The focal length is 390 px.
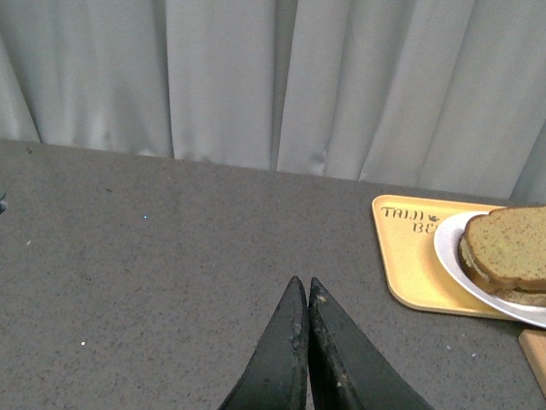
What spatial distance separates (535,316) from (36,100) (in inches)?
31.62

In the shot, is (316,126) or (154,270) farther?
(316,126)

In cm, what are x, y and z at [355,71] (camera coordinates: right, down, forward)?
(11.9, -19.3, 56.7)

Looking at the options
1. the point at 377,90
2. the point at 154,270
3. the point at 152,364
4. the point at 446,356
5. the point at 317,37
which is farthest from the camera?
the point at 377,90

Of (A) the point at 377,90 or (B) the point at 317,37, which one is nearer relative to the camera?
(B) the point at 317,37

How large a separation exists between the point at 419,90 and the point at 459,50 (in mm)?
68

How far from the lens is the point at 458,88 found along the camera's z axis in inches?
22.27

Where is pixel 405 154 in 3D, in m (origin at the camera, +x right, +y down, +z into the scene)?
(0.212, -0.081, 0.629)

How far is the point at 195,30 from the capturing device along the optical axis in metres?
0.560

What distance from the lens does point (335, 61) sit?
556 millimetres

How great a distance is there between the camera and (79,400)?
1.045 ft

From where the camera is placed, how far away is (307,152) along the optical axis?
0.648m

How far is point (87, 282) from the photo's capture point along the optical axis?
432 millimetres

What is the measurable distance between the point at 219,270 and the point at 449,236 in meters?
0.303

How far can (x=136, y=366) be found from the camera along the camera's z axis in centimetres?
35.0

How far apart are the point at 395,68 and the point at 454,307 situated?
1.083 feet

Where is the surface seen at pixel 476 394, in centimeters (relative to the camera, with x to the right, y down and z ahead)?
(19.0, 17.6, 35.6)

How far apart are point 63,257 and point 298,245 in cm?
29.7

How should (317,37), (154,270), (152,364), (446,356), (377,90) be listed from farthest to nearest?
(377,90) > (317,37) > (154,270) > (446,356) > (152,364)

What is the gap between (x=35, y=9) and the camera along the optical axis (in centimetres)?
58.5

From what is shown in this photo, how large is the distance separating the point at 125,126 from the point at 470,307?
0.593 metres

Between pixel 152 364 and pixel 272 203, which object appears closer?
pixel 152 364

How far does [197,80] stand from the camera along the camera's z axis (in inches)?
23.78
